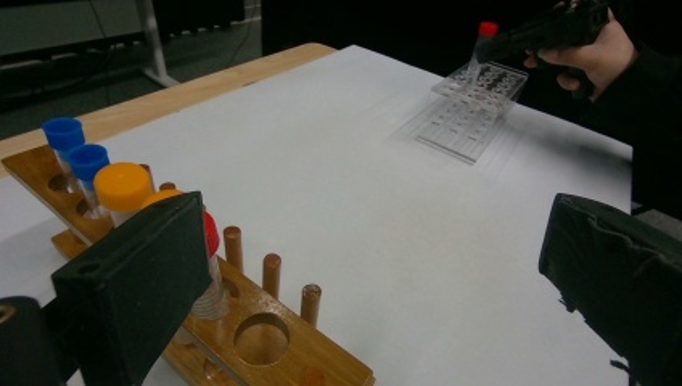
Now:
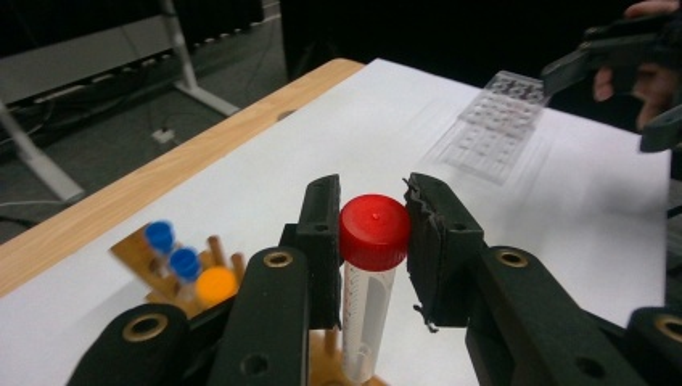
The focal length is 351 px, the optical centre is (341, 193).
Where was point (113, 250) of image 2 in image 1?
[6, 161]
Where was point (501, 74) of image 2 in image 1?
[476, 59]
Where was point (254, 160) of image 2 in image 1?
[211, 118]
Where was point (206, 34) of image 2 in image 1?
[183, 26]
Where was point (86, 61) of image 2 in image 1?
[43, 31]
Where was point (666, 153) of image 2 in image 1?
[629, 152]
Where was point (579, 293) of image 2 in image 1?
hidden
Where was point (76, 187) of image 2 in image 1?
hidden
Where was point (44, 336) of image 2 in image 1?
out of view
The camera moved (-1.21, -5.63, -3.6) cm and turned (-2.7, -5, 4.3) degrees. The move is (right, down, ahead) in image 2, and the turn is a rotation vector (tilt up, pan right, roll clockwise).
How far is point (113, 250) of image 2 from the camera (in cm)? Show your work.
Same point in image 1: (6, 161)
Lens distortion: small
Without the rotation = (6, 161) rotated by (2.7, 5, -4.3) degrees = (57, 170)
Shift in y = 170 - 250 = -80 px
Pixels from centre = 170 - 193 = -23 px
Depth = (focal length × move down - pixels from centre × move ahead) / shift = (351 × (-5.63) - (-23) × (-3.6)) / (-80) = (-1976.13 - 82.8) / (-80) = -2058.93 / (-80) = 25.7 cm
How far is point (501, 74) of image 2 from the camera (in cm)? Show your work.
Same point in image 1: (476, 59)
Lens distortion: small
Without the rotation = (476, 59) rotated by (2.7, 5, -4.3) degrees = (504, 23)
Shift in y = 23 - 74 = -51 px
Pixels from centre = 23 - 193 = -170 px
Depth = (focal length × move down - pixels from centre × move ahead) / shift = (351 × (-5.63) - (-170) × (-3.6)) / (-51) = (-1976.13 - 612) / (-51) = -2588.13 / (-51) = 50.7 cm
